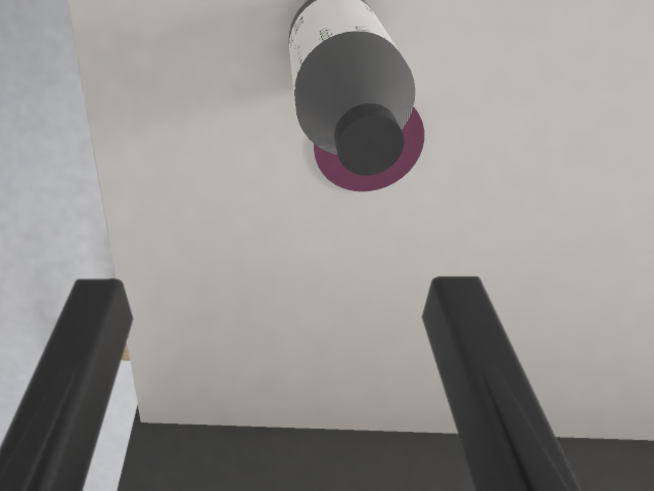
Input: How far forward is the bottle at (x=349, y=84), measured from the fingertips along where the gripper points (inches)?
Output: 6.5 inches
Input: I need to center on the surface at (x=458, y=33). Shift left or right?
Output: right
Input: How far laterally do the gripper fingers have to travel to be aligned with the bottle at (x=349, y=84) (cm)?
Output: 3.6 centimetres right
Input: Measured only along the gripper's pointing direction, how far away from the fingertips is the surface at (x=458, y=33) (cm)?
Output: 30.2 centimetres
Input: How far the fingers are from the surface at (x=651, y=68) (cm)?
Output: 41.8 centimetres
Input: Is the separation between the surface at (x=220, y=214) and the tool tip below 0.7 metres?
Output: yes
